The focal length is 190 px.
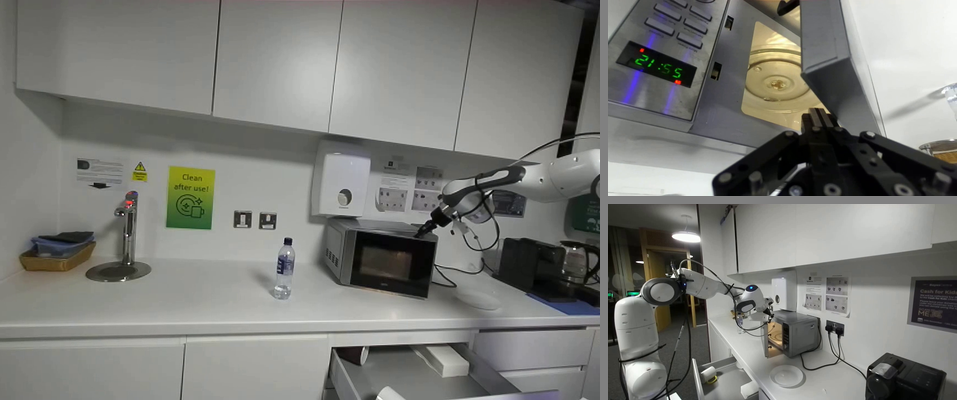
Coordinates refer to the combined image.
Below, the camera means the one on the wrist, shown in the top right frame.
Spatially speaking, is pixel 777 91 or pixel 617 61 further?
pixel 777 91

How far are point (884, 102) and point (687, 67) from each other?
2.032ft

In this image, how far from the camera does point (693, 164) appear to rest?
32.1 cm

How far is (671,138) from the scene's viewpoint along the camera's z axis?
0.635 ft

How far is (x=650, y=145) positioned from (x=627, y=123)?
0.070 meters

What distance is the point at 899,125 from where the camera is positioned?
775 mm

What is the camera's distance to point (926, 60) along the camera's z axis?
0.444m

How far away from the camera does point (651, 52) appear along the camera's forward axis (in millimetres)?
164

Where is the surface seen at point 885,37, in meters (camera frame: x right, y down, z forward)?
(0.220, -0.126, 0.389)

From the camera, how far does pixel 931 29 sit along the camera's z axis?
368 millimetres

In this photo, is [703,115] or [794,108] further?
[794,108]

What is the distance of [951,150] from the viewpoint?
1.046 m

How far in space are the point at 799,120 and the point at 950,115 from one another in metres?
0.570

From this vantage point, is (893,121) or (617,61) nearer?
(617,61)

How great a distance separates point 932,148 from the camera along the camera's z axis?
40.40 inches

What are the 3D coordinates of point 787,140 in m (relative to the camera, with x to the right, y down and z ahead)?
(0.005, 0.026, 0.114)

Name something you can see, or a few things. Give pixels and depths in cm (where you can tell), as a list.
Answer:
- black latch hook (787, 6)
- control panel (643, 89): 14.9 cm
- door (838, 87)
- glass turntable (777, 82)

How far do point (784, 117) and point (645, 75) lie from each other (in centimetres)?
47.6
